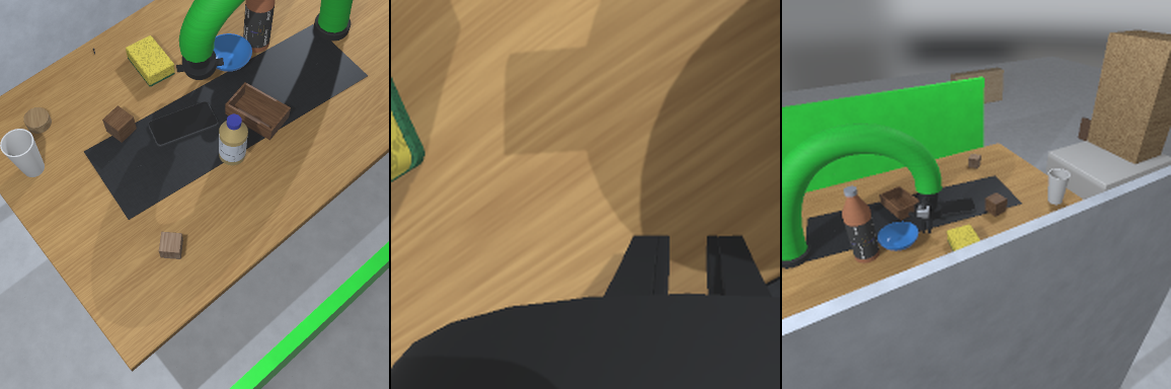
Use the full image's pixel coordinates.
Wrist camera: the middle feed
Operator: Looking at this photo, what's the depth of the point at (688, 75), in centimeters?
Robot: About 9.7 cm
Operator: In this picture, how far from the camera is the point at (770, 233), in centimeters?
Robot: About 10.4 cm
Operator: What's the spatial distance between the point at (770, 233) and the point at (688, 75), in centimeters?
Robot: About 4.4 cm
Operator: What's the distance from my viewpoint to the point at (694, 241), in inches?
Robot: About 4.2 in
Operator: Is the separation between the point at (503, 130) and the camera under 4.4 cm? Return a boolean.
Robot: False
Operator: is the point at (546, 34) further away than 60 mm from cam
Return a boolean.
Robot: True
